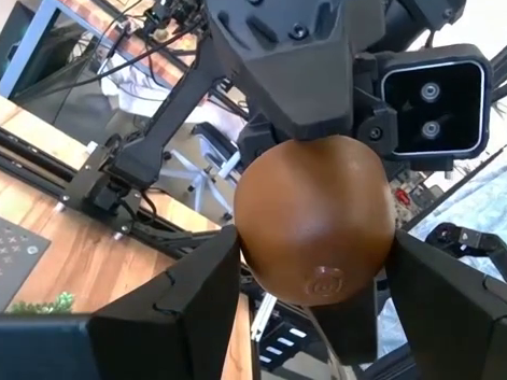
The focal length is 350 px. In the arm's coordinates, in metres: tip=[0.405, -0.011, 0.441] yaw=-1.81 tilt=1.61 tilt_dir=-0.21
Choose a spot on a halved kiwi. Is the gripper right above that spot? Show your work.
Halved kiwi: at (313, 225)
Where the gripper would land: (313, 250)
Error right in the image ≈ -0.012 m
Error up in the image ≈ -0.015 m (measured parallel to the ground, though from here the point appears above the landing spot)
Image right, in the arm's axes = (cos(yaw), sin(yaw)) = (cos(-1.81), sin(-1.81)) = (-0.237, -0.972)
Image up, in the arm's axes = (-sin(yaw), cos(yaw)) = (0.972, -0.237)
Move = error right · image right + error up · image up = -0.012 · (-0.237, -0.972) + (-0.015) · (0.972, -0.237) = (-0.012, 0.015) m
Target = tip + move = (0.405, -0.011) + (-0.012, 0.015) = (0.393, 0.004) m
Distance to move = √((-0.012)² + 0.015²) = 0.019 m
Lined up (within 0.02 m)? 0.019 < 0.02, so yes
